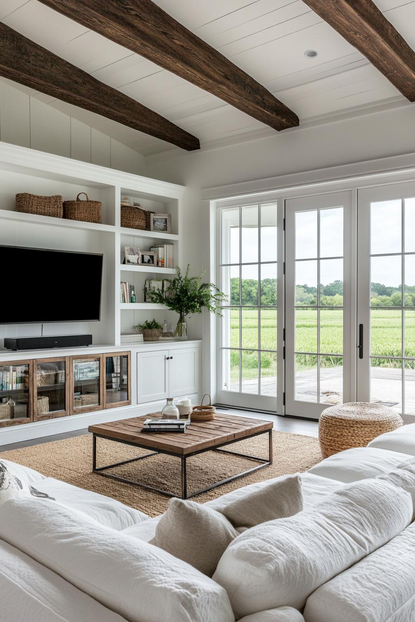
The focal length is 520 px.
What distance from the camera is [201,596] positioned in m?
0.87

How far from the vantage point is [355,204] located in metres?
4.75

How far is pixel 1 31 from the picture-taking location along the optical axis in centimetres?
409

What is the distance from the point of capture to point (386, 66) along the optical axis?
12.3ft

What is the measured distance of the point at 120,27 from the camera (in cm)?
350

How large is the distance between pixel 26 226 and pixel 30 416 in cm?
176

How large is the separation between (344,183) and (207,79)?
156 centimetres

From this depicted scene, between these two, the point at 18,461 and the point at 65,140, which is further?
the point at 65,140

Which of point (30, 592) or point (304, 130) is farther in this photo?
point (304, 130)

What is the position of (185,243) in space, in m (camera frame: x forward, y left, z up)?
(6.06, 0.26, 0.79)

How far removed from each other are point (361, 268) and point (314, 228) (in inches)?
25.0

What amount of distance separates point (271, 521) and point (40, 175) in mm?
4488

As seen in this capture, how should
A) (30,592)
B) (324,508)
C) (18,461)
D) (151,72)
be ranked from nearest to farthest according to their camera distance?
(30,592) < (324,508) < (18,461) < (151,72)

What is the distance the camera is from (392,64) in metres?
3.70

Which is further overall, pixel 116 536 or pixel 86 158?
pixel 86 158

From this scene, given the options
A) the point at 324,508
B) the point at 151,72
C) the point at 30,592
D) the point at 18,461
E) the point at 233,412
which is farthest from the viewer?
the point at 233,412

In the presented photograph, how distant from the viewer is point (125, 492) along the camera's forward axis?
3.16m

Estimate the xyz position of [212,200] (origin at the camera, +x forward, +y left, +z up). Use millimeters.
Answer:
(5746, -59, 1221)

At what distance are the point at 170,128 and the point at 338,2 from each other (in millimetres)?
2755

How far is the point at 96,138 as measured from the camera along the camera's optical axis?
18.7 feet

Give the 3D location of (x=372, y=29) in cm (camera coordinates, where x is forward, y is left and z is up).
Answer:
(329, -104, 177)

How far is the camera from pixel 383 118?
14.7 ft

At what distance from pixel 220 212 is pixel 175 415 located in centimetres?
297
